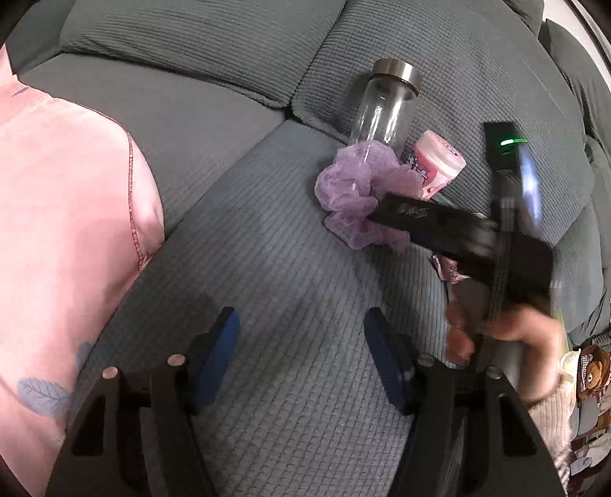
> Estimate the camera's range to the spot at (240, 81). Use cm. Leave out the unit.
28.4
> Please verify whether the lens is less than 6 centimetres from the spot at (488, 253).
Nope.
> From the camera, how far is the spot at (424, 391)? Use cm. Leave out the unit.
6.6
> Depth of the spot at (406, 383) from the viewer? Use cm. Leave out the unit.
7.0
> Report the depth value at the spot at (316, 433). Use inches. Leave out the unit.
4.8
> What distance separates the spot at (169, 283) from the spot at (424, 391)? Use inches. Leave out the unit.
6.2
